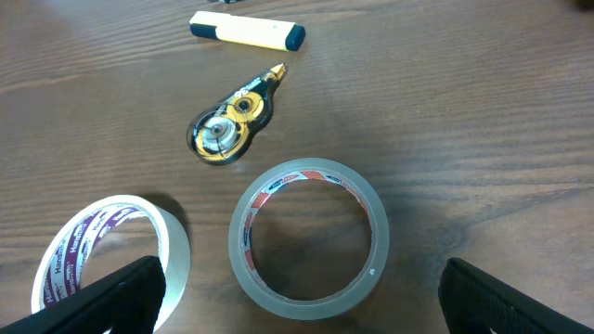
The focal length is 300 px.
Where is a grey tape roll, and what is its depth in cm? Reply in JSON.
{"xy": [310, 168], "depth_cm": 19.3}
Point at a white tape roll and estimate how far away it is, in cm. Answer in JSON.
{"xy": [57, 283], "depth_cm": 19.0}
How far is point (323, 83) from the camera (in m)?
0.24
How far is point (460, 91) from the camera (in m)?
0.21
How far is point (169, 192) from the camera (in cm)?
22.3
